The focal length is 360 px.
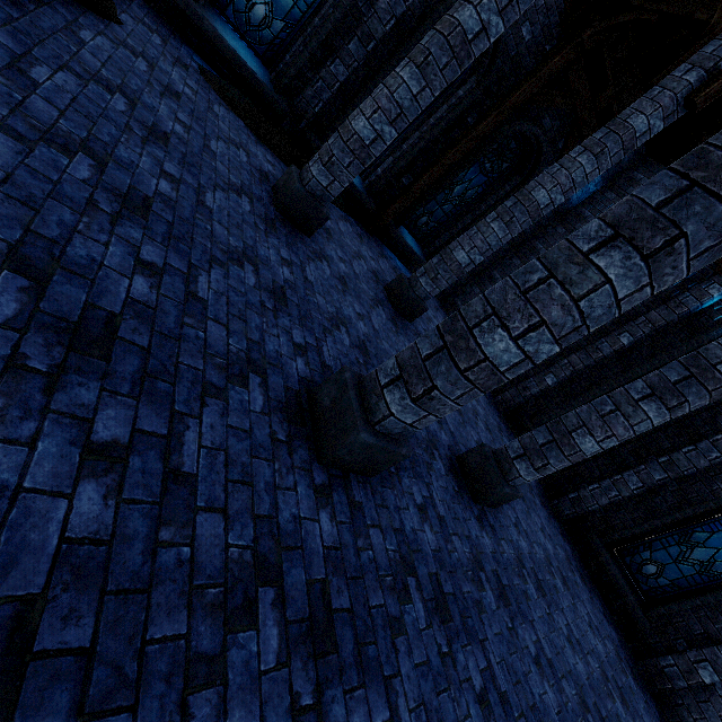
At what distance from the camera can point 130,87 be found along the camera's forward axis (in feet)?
13.0

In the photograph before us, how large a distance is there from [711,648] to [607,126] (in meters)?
9.07

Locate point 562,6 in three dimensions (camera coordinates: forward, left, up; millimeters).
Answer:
(7312, -4079, 7187)

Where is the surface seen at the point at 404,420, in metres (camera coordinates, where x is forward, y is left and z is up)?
(2.81, -0.34, -0.46)

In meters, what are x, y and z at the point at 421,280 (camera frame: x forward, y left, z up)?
(7.29, -1.22, 1.63)

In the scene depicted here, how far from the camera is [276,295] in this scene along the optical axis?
394 cm

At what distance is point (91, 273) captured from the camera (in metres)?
2.25

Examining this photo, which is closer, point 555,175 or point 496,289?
point 496,289

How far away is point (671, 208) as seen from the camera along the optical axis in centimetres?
202

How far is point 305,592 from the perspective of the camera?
2.16m

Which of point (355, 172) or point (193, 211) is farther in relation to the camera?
point (355, 172)

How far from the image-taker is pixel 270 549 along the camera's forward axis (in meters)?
2.14

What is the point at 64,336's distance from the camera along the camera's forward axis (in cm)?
190

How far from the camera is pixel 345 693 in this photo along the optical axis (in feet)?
6.60

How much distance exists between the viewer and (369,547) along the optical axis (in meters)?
2.83

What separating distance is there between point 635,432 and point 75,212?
19.5 feet

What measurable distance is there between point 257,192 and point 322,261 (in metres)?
1.31

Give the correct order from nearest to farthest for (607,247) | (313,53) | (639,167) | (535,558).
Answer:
(607,247), (535,558), (313,53), (639,167)

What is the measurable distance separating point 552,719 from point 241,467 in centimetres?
401

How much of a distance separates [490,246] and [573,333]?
4.96 metres

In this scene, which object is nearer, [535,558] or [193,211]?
[193,211]

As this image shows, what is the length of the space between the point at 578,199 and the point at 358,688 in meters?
13.0

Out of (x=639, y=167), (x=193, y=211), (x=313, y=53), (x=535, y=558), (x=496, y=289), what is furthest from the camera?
(x=639, y=167)
